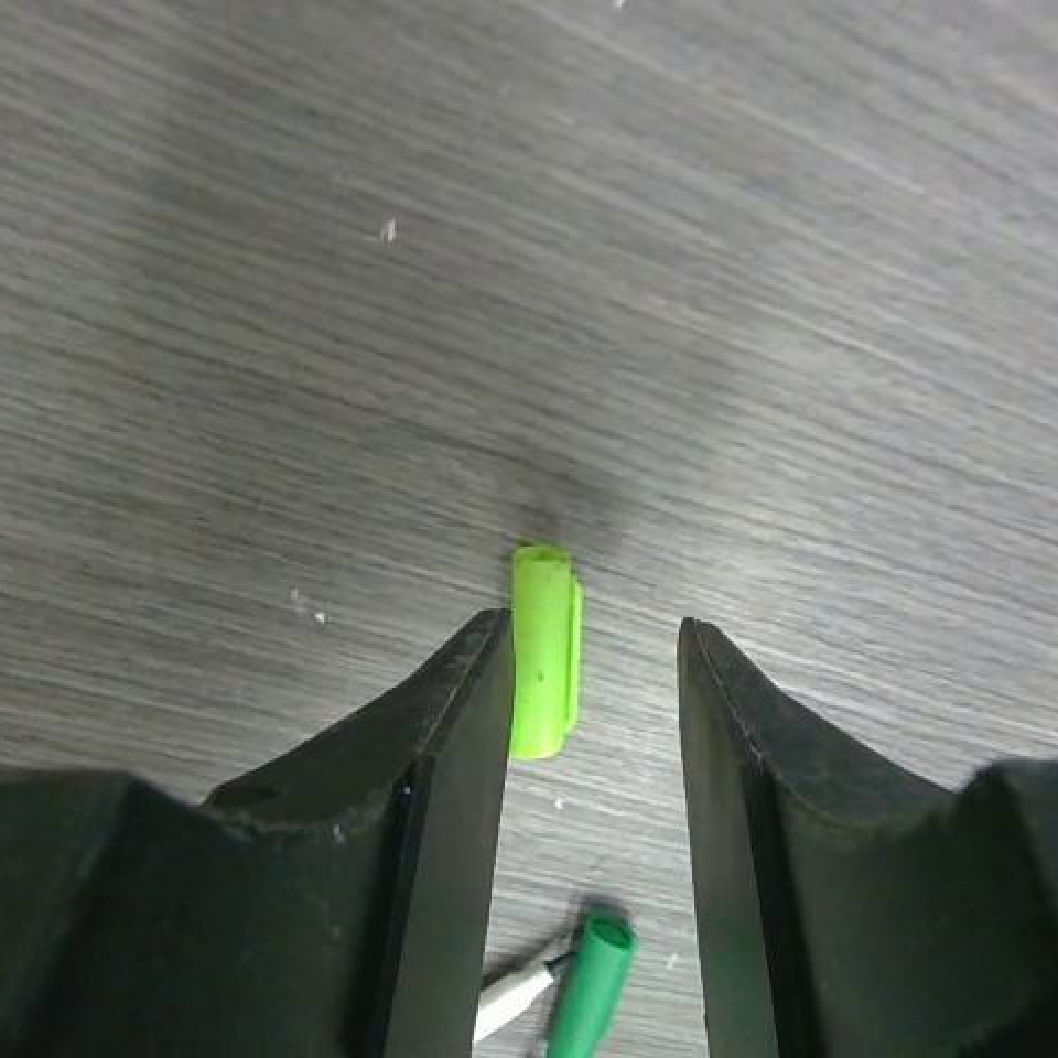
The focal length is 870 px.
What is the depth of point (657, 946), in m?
0.203
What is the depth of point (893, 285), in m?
0.164
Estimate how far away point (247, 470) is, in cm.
15.2
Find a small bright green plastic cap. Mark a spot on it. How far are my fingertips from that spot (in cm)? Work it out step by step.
Where the fingertips would meet: at (591, 630), depth: about 14.9 cm
Small bright green plastic cap: at (547, 594), depth: about 15.9 cm
Ahead = object depth - fingertip depth = 15.9 - 14.9 = 1.0 cm
Right of the fingertips: about -0.8 cm
Down from the fingertips: about -0.6 cm
Distance = sqrt(ahead^2 + right^2 + down^2) = sqrt(1.0^2 + (-0.8)^2 + (-0.6)^2) = 1.4 cm
